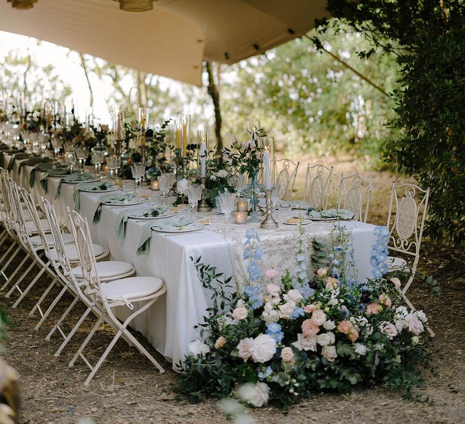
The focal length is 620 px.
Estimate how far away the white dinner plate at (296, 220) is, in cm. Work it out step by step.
Edges: (283, 222), (311, 222)
True size: about 16.8 cm
Size in the image = 311 - 283 = 28 px
Distance from the camera = focal length * true size / size in the image = 620 * 16.8 / 28 = 372.0 cm
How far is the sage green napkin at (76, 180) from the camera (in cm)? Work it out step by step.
Edges: (54, 196), (94, 177)
True size: about 37.8 cm
Size in the image = sqrt((94 - 54)^2 + (196 - 177)^2) = 44 px
Distance from the camera = focal length * true size / size in the image = 620 * 37.8 / 44 = 532.6 cm
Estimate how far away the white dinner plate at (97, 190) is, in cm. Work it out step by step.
Edges: (79, 189), (118, 189)
True size: about 30.1 cm
Size in the image = 118 - 79 = 39 px
Distance from the camera = focal length * true size / size in the image = 620 * 30.1 / 39 = 478.5 cm
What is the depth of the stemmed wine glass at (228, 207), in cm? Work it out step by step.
Edges: (225, 192), (229, 222)
True size: about 17.4 cm
Size in the image = sqrt((229 - 225)^2 + (222 - 192)^2) = 30 px
Distance from the camera = focal length * true size / size in the image = 620 * 17.4 / 30 = 359.6 cm
